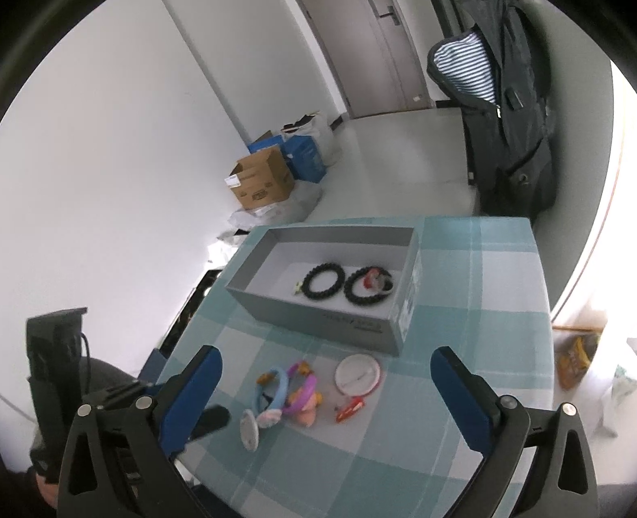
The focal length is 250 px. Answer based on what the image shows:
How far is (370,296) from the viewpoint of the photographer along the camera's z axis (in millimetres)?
244

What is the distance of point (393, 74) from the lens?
70.22 inches

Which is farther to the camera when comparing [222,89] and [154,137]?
[222,89]

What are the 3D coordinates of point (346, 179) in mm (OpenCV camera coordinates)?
(158, -451, 1368)

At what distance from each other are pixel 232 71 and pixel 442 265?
160.9 centimetres

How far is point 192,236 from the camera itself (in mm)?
1073

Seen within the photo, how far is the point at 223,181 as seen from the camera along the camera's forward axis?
1.20m

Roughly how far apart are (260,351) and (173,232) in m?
0.97

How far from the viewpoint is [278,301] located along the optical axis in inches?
8.42

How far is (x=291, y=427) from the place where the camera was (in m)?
0.18

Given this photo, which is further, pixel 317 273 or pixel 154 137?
pixel 154 137

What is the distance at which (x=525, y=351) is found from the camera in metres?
0.14

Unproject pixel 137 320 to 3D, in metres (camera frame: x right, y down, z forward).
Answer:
(-0.771, 0.245, 0.836)

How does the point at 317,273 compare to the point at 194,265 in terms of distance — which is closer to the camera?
the point at 317,273

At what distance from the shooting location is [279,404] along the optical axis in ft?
0.58

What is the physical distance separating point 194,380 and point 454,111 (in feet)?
7.96

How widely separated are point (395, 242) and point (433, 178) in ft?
3.46

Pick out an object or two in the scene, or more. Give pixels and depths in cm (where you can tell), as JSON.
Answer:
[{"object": "white round disc", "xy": [359, 374], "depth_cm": 19.7}, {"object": "blue ring", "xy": [276, 389]}, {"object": "grey box", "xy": [321, 314], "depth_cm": 19.5}, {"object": "pink ring", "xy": [307, 389]}]
